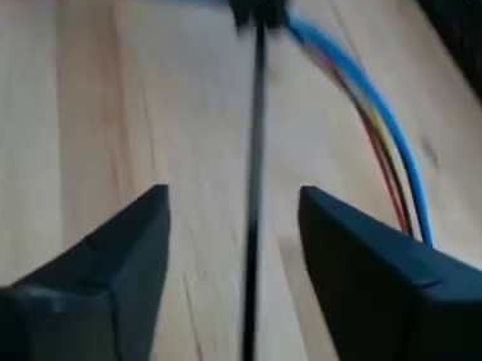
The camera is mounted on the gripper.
| the thin black length at 258,80 vertical alignment error from the gripper axis, hand camera | up 5 mm |
| end effector advance needed to reach the thin black length at 258,80 | 120 mm |
| the thin black length at 258,80 sideways correction | right 20 mm |
